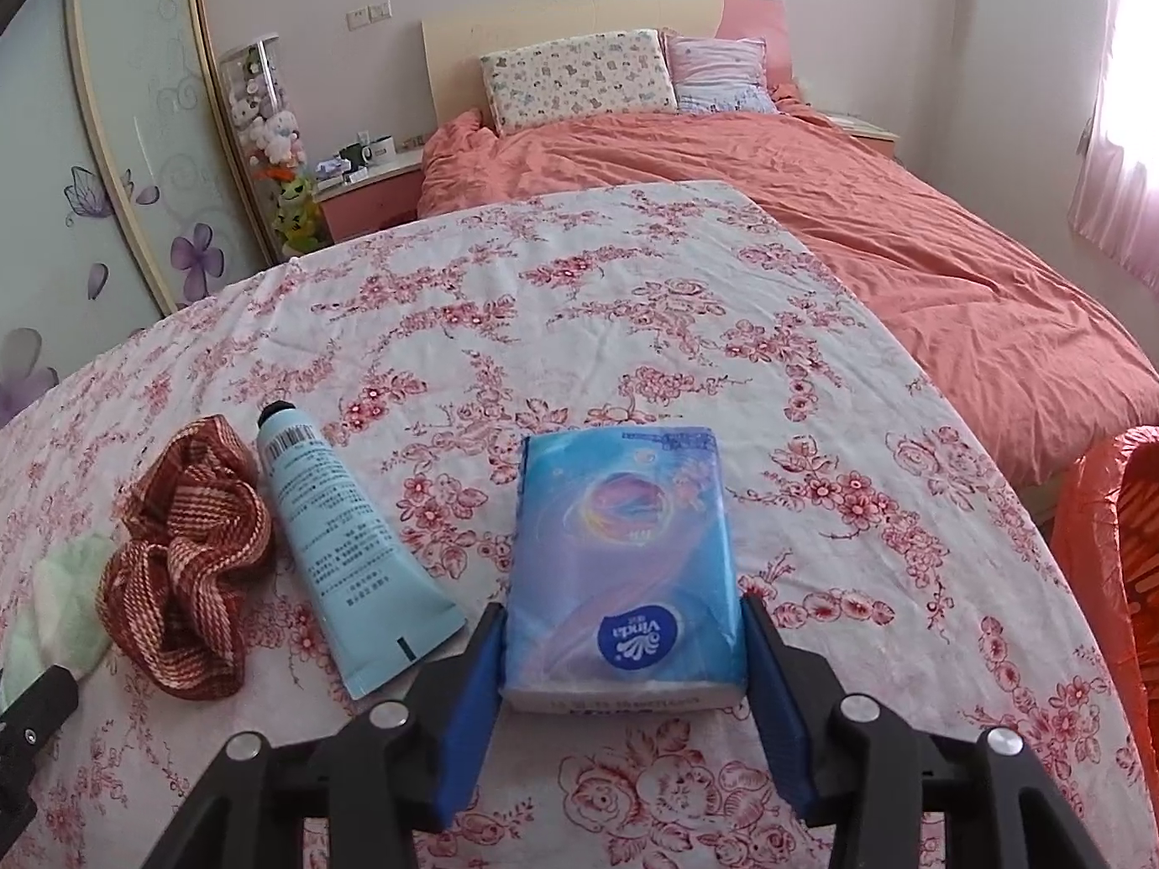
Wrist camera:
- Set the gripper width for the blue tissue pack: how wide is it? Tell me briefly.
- The blue tissue pack measures 0.050 m across.
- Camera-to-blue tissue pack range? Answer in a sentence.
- The range from the camera to the blue tissue pack is 0.108 m.
